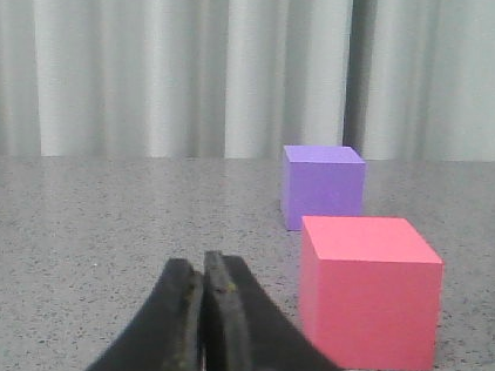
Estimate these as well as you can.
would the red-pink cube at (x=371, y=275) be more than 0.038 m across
Yes

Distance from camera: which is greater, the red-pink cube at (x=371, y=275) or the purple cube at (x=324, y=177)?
The purple cube, by depth.

